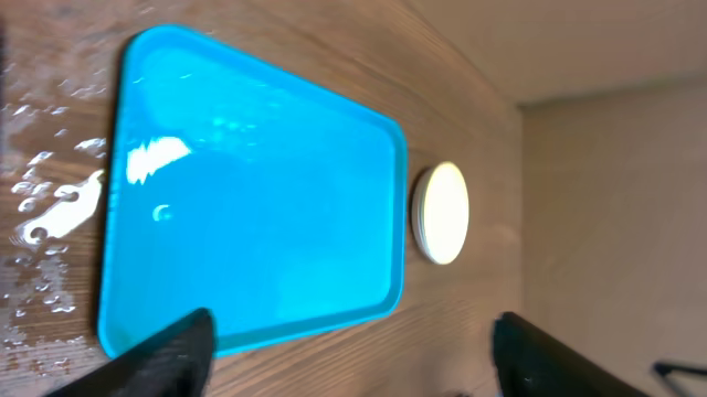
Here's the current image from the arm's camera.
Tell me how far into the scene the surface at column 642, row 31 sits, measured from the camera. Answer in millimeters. 700 mm
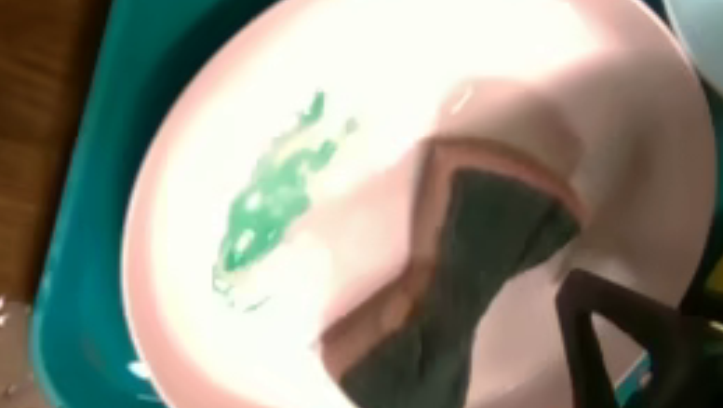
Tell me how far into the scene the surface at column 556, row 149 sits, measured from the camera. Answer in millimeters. 299 mm
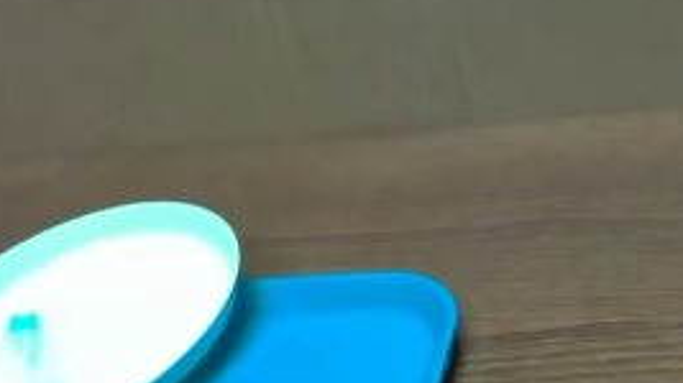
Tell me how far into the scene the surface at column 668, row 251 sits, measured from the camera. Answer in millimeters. 433 mm
